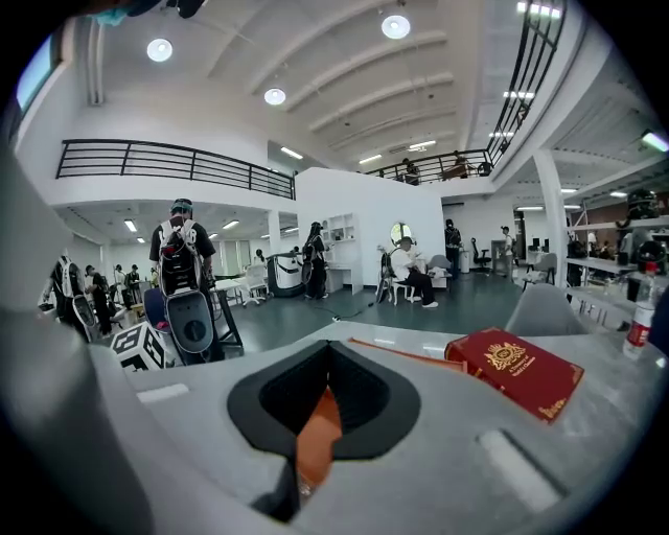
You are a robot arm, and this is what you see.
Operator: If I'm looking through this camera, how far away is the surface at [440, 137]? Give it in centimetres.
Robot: Estimated at 488.8cm.
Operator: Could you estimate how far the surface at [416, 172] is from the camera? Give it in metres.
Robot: That's 4.386m.
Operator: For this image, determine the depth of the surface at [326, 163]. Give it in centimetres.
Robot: Roughly 633.5cm.
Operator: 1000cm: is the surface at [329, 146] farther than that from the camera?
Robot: no
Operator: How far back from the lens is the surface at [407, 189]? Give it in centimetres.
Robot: Roughly 302.0cm.
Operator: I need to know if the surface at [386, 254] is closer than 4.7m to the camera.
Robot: yes
